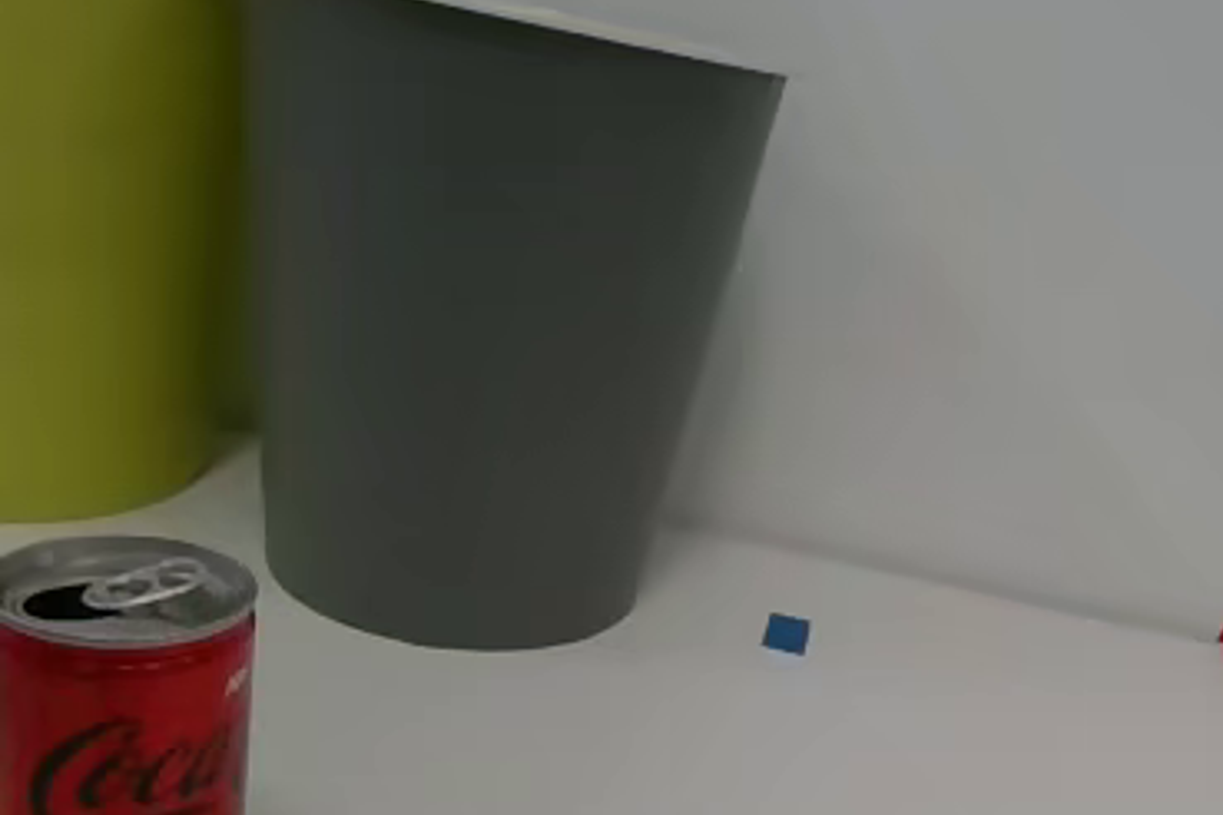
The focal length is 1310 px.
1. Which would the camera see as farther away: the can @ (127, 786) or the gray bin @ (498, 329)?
gray bin
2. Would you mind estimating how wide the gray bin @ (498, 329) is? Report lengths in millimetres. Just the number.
165
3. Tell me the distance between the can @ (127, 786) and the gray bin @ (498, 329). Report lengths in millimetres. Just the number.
227
